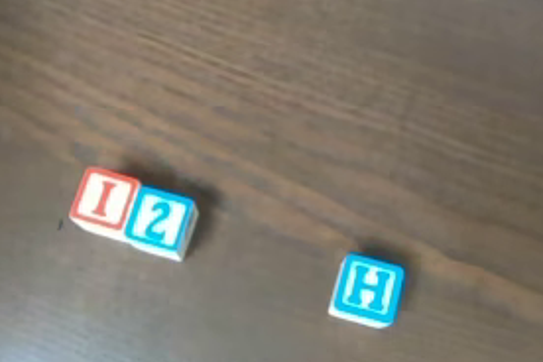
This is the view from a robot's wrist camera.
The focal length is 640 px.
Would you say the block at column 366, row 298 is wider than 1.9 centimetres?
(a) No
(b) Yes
b
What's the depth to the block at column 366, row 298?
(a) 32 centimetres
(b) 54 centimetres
a
